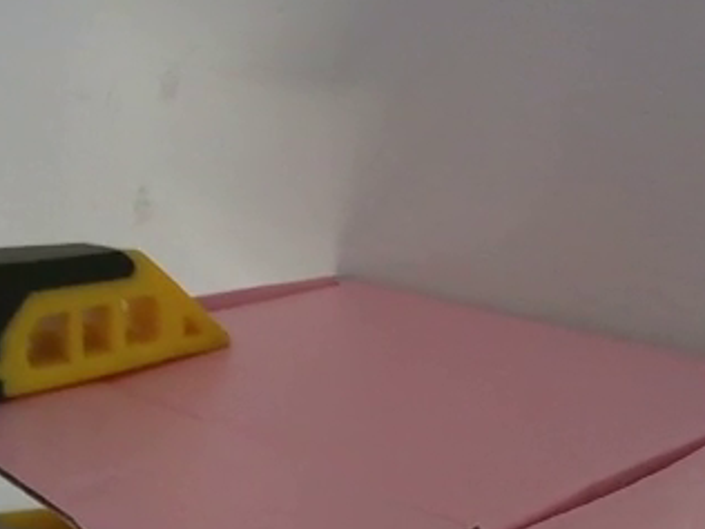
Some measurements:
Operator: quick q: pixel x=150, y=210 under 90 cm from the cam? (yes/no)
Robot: Yes.
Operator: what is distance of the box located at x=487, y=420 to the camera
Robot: 14.6 cm.
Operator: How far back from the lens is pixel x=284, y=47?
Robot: 28.5 cm.
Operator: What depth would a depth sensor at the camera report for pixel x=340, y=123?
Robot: 27.0 cm.
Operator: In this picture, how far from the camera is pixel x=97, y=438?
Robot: 13.3 cm.
